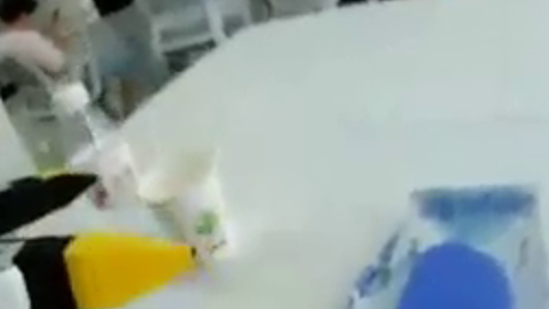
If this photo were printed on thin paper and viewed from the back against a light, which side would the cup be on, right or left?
Right.
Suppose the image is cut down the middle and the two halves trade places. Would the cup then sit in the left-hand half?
No.
